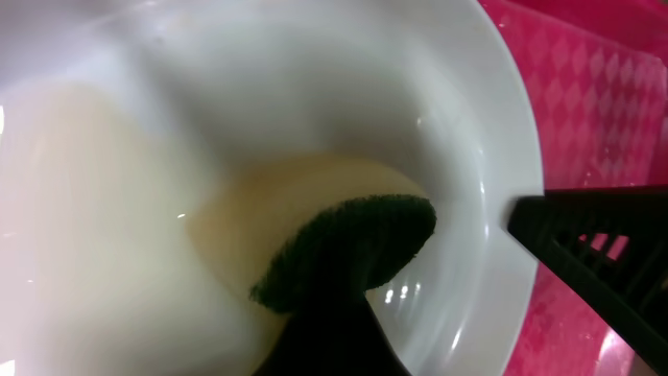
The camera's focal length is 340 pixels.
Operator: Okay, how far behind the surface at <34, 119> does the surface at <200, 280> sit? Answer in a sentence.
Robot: The depth offset of the surface at <200, 280> relative to the surface at <34, 119> is 2 cm.
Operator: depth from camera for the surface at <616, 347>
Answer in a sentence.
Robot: The distance from the camera to the surface at <616, 347> comes out to 26 cm.
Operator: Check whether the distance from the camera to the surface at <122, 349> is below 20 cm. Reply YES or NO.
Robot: YES
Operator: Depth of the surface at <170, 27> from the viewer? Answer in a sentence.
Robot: The surface at <170, 27> has a depth from the camera of 7 cm.
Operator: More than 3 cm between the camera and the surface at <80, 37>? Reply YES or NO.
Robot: YES
